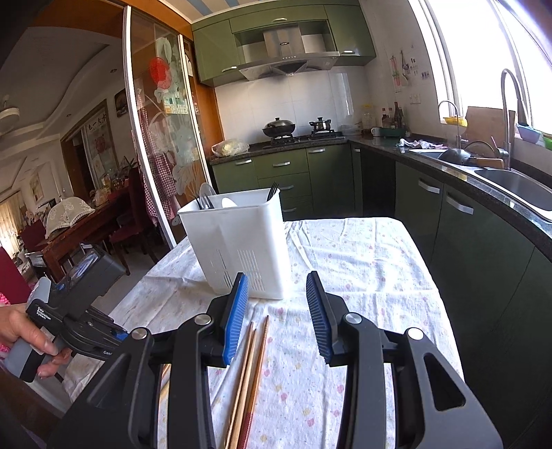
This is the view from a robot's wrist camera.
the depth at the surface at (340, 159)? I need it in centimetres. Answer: 174.0
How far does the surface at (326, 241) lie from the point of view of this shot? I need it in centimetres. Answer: 43.8
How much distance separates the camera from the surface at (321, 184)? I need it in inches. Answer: 73.7
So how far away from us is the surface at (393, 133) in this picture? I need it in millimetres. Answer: 1460
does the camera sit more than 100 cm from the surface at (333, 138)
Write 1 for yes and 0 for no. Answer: 1
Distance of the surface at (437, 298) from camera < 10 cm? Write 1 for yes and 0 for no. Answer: 0
